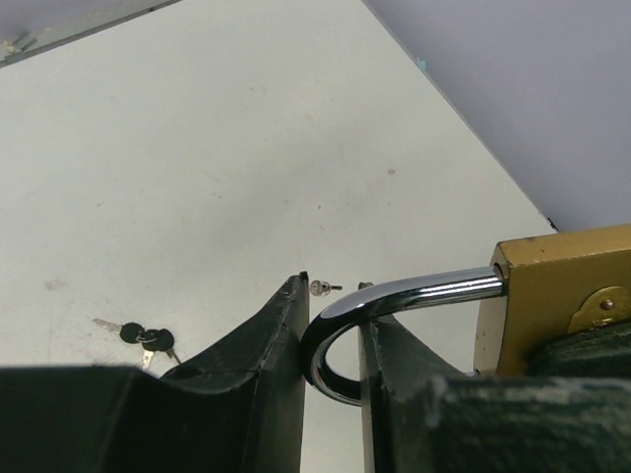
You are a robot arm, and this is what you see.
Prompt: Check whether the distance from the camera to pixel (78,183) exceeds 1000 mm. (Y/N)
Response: N.

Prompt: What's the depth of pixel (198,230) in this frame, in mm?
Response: 562 mm.

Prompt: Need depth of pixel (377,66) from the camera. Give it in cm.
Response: 71.5 cm.

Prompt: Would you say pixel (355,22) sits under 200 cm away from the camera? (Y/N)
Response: Y.

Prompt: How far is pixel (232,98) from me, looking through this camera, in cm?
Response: 62.9 cm.

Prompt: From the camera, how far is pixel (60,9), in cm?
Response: 59.7 cm.

